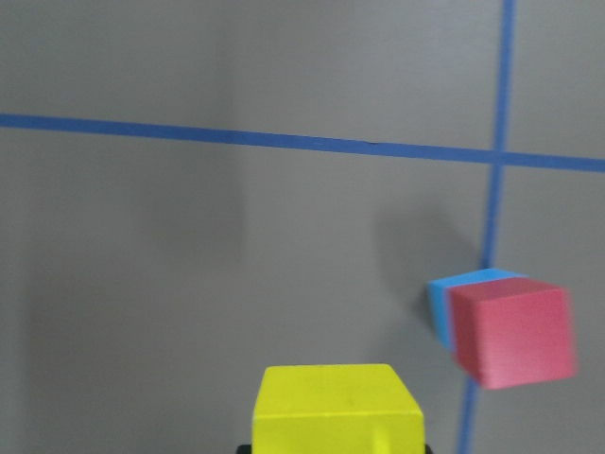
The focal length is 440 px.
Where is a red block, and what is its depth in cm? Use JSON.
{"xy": [513, 336], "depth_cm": 25.3}
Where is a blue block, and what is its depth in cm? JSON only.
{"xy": [438, 288], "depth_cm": 31.6}
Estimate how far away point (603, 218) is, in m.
0.340
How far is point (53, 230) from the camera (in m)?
0.325
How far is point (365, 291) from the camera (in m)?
0.335
